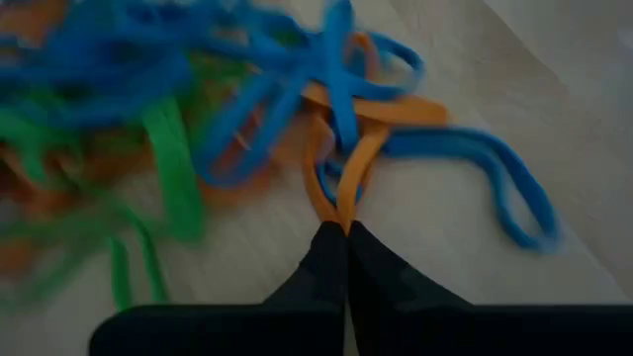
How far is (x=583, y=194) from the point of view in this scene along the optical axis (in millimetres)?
118

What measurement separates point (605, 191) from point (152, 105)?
0.167 metres

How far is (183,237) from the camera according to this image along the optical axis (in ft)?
0.342

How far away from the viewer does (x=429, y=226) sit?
11.2 centimetres

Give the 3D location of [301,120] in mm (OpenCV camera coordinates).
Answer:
(-7, -23, 121)

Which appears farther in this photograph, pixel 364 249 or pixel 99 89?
pixel 99 89

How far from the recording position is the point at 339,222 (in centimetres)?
10.6

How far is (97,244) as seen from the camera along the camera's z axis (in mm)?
106

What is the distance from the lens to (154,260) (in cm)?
10.4

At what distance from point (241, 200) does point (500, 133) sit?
0.338 feet

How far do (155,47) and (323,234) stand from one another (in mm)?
87

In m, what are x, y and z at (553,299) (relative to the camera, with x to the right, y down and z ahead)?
(0.078, 0.039, 0.105)

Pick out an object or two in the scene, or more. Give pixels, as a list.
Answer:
- thin orange band (344, 180)

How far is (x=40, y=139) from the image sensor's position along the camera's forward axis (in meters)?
0.103

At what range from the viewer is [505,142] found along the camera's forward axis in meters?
0.124

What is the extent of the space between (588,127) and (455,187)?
0.065 meters
